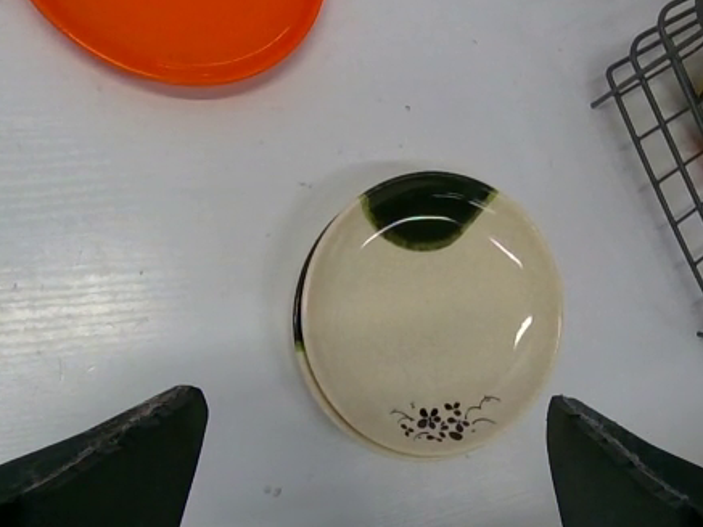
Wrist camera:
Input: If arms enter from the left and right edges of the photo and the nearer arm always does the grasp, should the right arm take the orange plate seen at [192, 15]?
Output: No.
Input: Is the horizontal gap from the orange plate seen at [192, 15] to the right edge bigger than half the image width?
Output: Yes.
